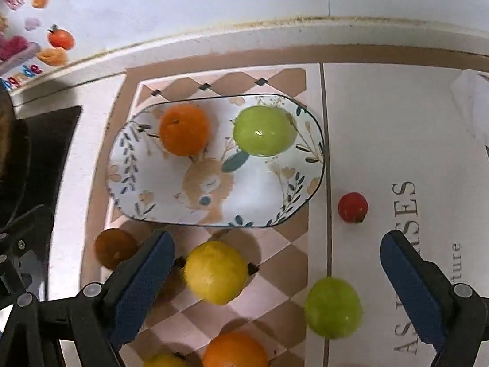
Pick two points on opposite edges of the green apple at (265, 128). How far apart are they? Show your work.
Real size ≈ 5.4 cm
Endpoints: (264, 157), (266, 105)
Size in pixels = √((266 - 264)² + (157 - 105)²) = 52 px
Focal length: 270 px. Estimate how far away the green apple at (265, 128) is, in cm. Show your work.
Depth = focal length · real size / size in pixels = 270 · 5.4 / 52 = 28.0 cm
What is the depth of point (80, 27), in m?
0.319
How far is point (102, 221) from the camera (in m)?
0.315
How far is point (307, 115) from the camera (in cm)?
30.2
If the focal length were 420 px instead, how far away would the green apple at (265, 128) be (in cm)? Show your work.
Depth = focal length · real size / size in pixels = 420 · 5.4 / 52 = 43.6 cm
